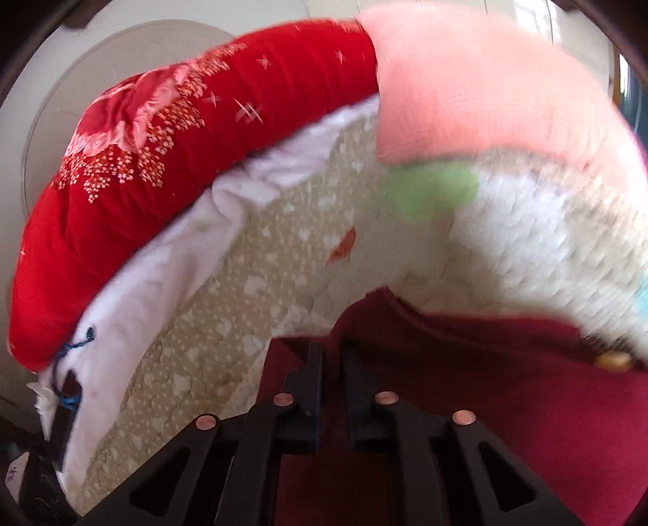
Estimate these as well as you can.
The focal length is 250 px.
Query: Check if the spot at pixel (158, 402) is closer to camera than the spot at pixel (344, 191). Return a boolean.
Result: True
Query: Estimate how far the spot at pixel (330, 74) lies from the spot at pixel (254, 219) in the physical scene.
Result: Roughly 250mm.
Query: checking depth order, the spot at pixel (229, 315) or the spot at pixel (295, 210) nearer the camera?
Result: The spot at pixel (229, 315).
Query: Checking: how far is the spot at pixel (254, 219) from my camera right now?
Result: 220mm, roughly.
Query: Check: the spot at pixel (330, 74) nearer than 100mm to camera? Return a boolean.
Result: False
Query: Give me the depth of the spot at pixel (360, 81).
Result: It's about 285mm away.
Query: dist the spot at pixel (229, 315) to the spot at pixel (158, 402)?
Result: It's about 93mm.
